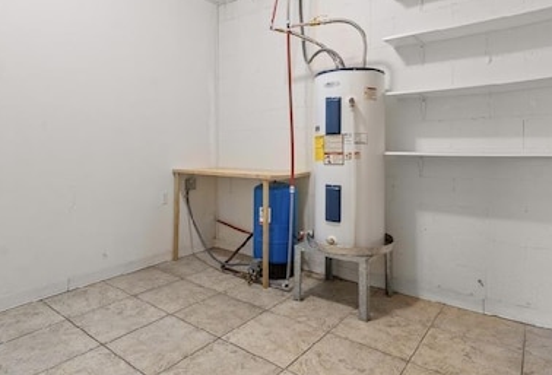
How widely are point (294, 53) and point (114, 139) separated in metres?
1.65

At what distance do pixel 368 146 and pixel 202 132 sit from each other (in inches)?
72.5

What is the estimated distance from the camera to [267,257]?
280 centimetres

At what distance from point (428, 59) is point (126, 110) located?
2.35 metres

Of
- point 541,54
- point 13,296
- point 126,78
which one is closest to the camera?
point 541,54

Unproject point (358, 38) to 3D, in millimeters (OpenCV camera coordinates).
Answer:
(634, -1156, 2612)

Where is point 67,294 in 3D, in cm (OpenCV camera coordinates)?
(-147, 73, 263)

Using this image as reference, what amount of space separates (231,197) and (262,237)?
2.42 feet

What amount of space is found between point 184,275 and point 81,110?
1519mm

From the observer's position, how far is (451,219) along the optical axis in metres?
2.41

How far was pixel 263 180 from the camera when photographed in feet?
8.80

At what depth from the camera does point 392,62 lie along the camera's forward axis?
8.12ft

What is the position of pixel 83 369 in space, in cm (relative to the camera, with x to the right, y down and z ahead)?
(-91, 84, 180)

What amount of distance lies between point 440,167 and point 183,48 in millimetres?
2453

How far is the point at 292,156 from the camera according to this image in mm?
2652

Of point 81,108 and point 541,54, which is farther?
point 81,108

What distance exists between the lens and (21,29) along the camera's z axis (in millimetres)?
2228

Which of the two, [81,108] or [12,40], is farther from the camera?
[81,108]

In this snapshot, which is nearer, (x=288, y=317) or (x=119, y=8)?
(x=288, y=317)

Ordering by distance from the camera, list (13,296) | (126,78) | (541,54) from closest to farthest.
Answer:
(541,54), (13,296), (126,78)

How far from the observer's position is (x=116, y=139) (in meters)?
2.83

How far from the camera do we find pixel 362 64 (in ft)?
8.40

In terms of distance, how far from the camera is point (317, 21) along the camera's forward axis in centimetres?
251
